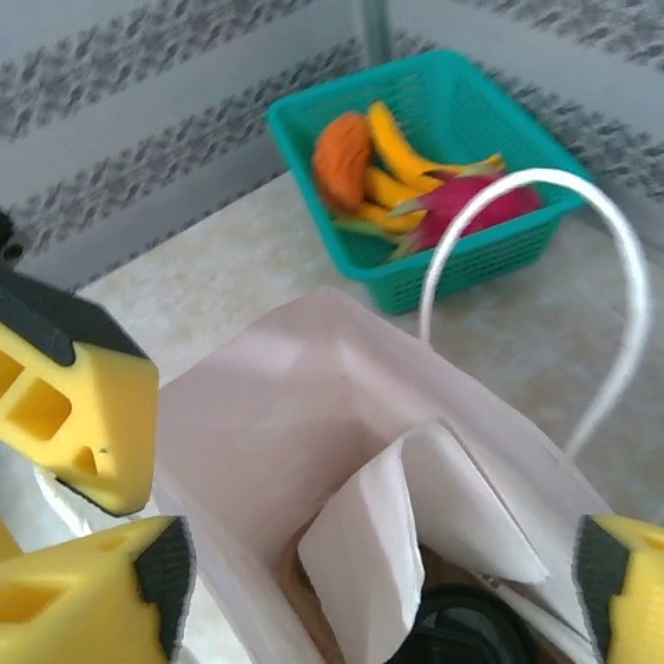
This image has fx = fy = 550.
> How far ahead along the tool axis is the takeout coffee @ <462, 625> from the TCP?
I'd say 5.0 in.
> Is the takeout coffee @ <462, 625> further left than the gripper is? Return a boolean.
false
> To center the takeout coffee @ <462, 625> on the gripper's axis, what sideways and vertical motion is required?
Move the gripper 1.7 in to the right and 7.7 in down.
